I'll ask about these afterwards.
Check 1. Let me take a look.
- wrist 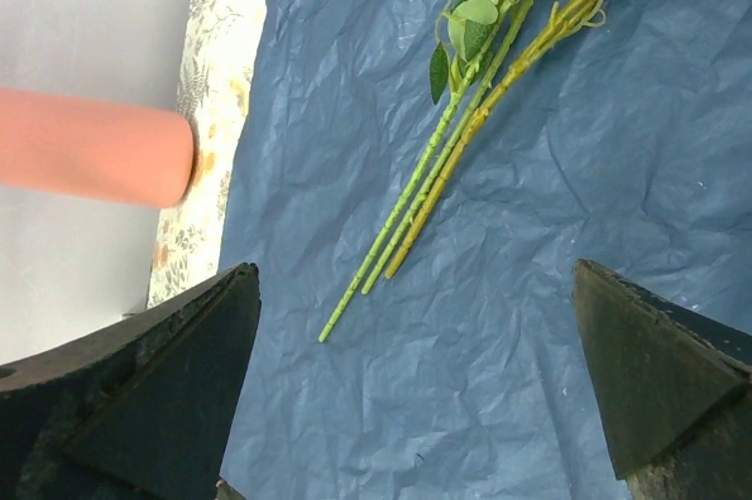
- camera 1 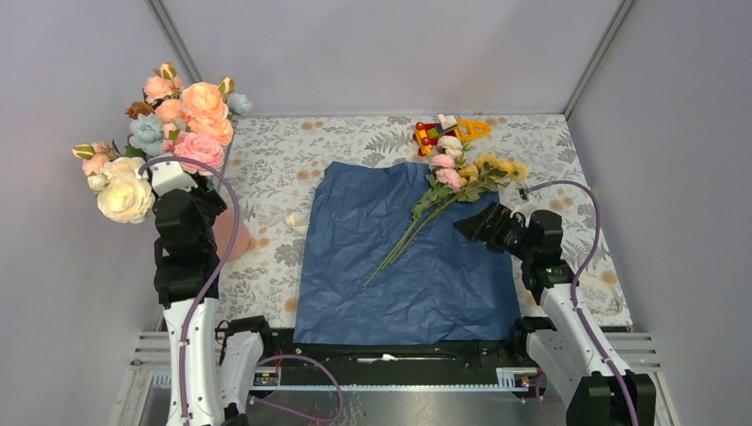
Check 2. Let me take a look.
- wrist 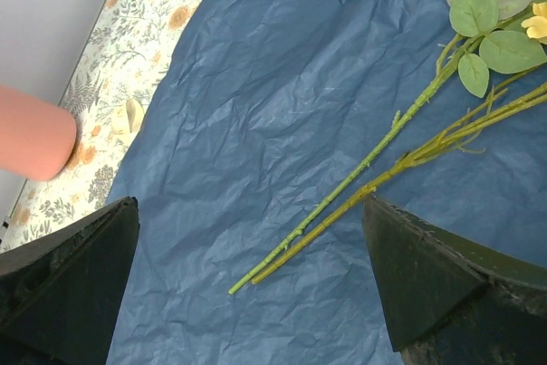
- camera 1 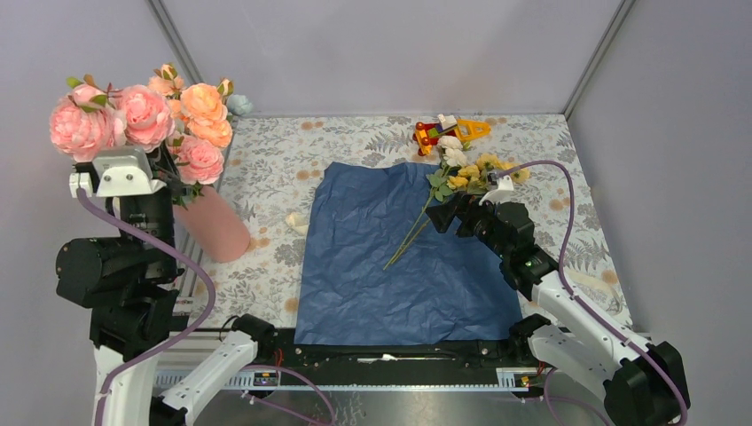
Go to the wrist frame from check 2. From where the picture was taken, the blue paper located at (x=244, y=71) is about 17 in away.
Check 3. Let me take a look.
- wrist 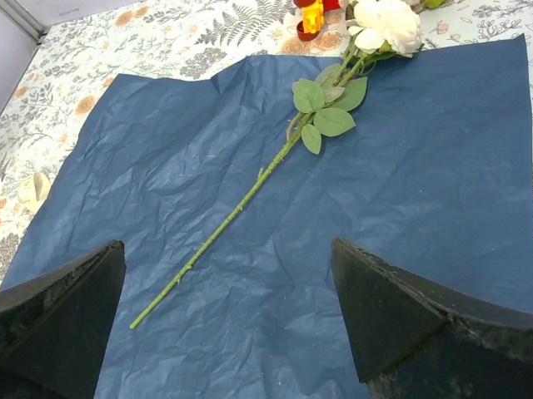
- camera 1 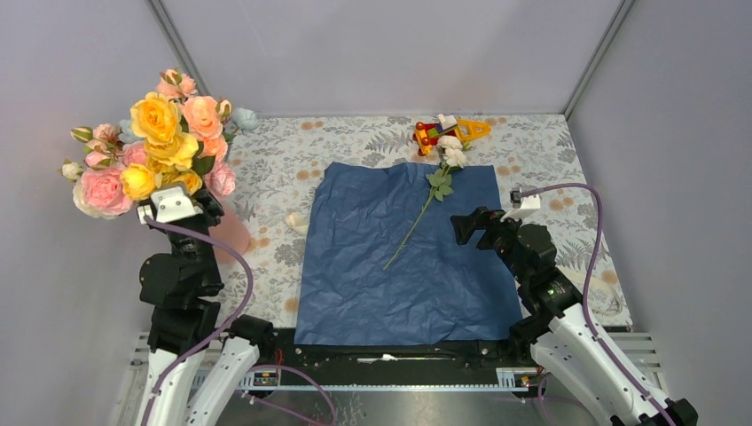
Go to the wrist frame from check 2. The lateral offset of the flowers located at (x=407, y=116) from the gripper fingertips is 5 in right.
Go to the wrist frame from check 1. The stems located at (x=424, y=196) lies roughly 7 in from the fingertips.
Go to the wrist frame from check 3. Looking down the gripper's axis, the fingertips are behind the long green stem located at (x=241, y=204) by 6 in.
